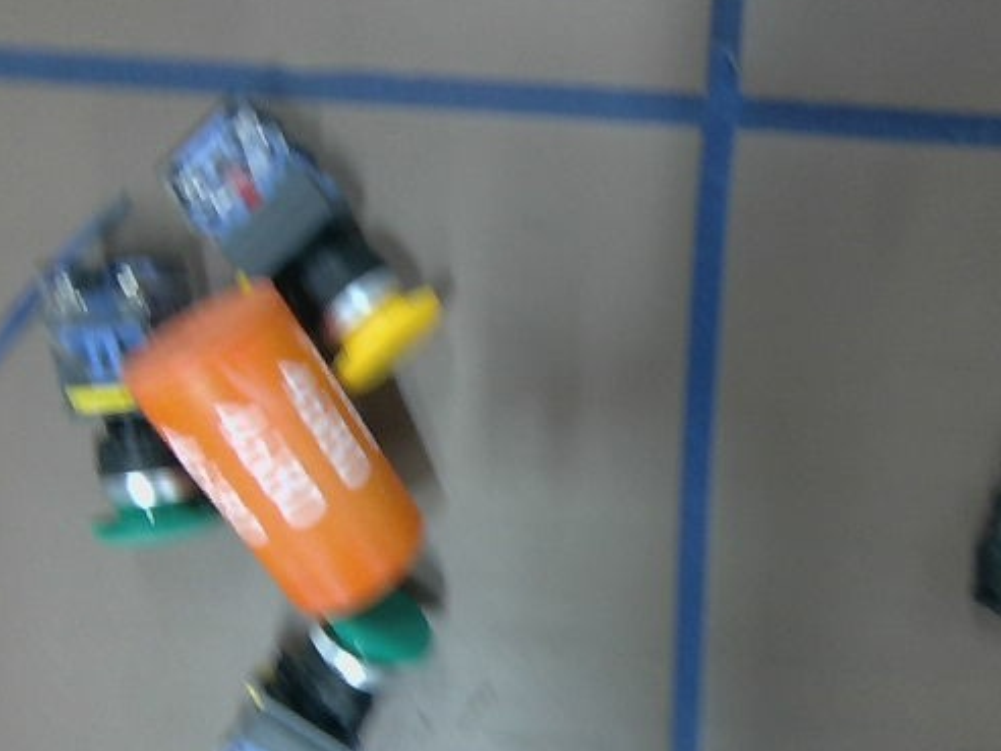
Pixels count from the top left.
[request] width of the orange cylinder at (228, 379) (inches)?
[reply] 1.7
